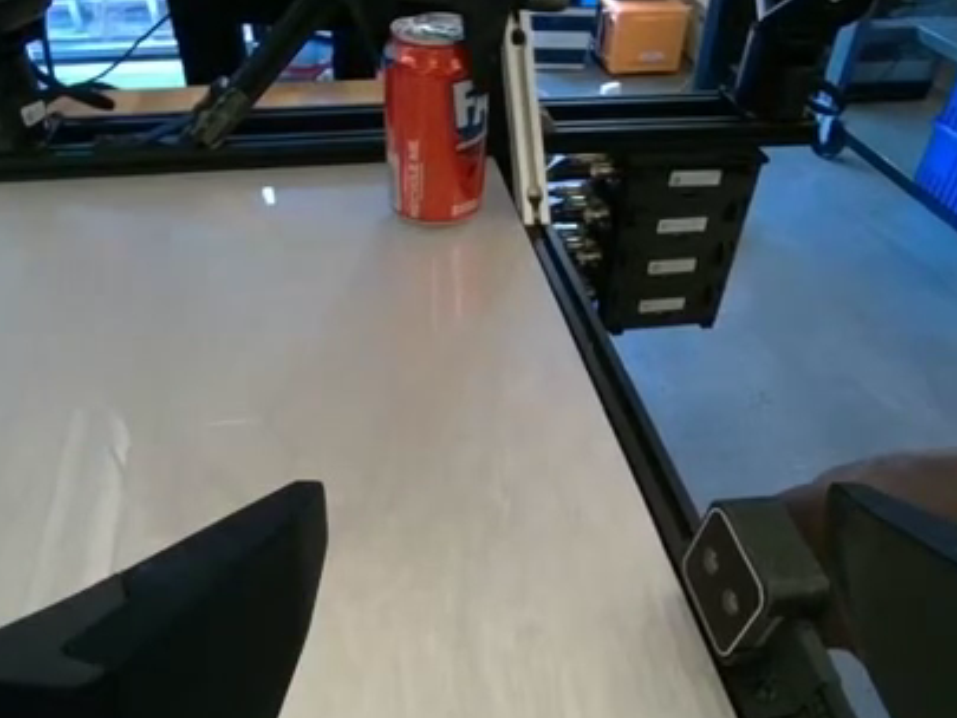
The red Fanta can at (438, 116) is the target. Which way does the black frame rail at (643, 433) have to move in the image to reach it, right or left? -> left
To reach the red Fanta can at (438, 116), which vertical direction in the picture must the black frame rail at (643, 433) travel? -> up
